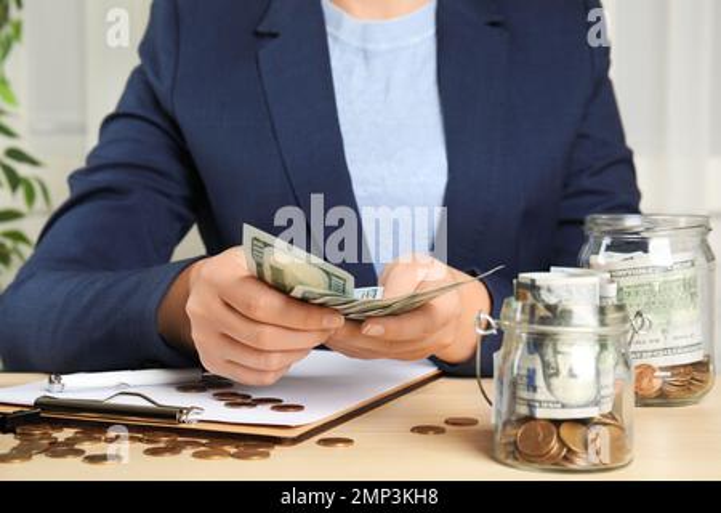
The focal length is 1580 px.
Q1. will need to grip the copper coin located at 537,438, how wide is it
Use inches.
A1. 0.9

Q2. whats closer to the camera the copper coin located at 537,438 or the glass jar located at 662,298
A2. copper coin

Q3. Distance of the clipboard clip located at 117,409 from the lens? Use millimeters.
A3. 983

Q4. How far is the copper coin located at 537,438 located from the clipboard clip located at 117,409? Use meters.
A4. 0.268

